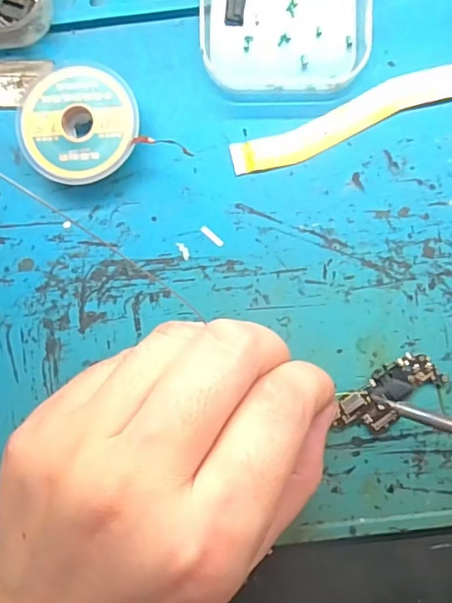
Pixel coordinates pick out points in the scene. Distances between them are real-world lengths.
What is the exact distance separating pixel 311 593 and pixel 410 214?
150 mm

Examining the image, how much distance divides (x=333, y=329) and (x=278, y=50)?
0.111 meters

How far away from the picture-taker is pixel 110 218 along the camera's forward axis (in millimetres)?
203

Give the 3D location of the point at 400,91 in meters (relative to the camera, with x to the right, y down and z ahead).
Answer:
(0.069, -0.083, 0.201)

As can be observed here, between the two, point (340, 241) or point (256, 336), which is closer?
point (256, 336)

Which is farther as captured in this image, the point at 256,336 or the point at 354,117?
the point at 354,117

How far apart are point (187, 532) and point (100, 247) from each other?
11.8cm

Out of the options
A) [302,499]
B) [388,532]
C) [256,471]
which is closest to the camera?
[256,471]

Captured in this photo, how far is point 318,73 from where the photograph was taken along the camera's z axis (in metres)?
0.202

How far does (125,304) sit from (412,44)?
0.152 meters

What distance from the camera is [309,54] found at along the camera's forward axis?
7.95 inches

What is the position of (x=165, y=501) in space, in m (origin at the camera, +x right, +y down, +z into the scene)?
(-0.015, 0.049, 0.126)

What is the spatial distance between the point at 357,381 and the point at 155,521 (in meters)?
0.100

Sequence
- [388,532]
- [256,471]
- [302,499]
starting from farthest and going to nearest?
[388,532] → [302,499] → [256,471]

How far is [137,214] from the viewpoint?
0.203m

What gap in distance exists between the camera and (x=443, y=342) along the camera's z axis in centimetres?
19.6

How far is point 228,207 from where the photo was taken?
20.2 cm

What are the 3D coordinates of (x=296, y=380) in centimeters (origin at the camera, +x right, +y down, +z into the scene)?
(2.0, 2.3, 14.9)

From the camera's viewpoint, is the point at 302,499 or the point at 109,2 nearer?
the point at 302,499

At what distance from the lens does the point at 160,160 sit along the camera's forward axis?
0.203m

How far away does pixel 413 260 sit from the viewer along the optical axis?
0.198m

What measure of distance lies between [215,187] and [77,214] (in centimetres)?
5.5

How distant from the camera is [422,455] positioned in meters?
0.193
